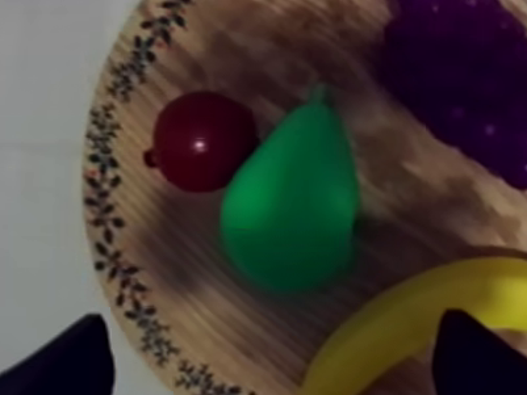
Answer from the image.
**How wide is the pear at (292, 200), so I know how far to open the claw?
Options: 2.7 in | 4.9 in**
2.7 in

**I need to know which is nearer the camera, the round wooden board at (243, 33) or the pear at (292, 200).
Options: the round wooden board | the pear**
the pear

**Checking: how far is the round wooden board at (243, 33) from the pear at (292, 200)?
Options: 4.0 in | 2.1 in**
4.0 in

